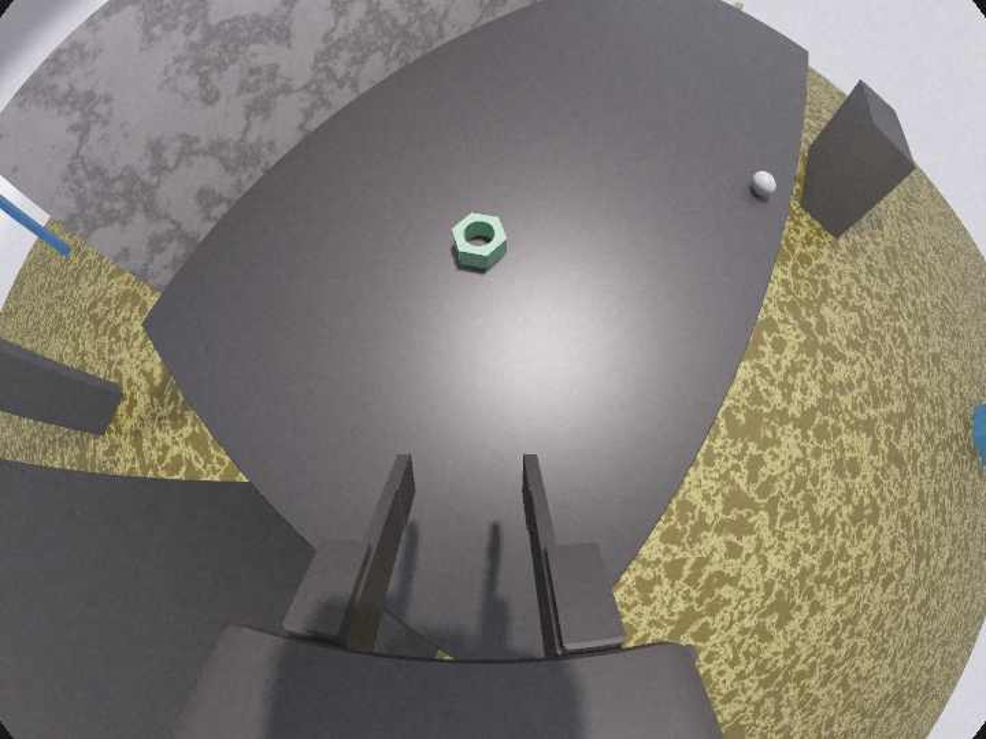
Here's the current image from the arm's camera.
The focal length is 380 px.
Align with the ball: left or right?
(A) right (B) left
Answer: A
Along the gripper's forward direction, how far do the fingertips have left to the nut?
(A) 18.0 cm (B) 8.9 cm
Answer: A
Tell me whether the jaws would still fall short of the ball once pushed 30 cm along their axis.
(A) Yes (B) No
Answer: B
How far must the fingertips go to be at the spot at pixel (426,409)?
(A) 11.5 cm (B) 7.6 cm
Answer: A
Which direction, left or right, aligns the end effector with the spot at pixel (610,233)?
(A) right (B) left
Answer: A
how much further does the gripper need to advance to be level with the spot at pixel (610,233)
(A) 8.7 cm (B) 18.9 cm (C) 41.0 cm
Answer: B
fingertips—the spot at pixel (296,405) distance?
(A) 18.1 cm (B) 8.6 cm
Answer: A
